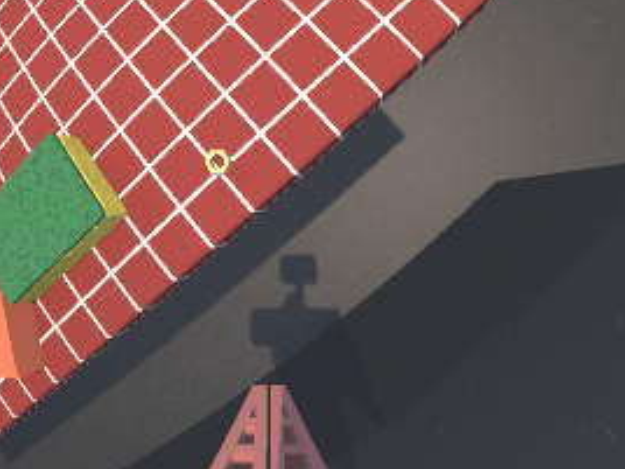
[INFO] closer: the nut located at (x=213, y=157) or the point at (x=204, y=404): the nut located at (x=213, y=157)
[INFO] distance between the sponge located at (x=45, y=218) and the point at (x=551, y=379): 12.2 inches
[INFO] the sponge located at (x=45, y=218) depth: 9.7 inches
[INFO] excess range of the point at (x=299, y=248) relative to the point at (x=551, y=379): 27.3 inches
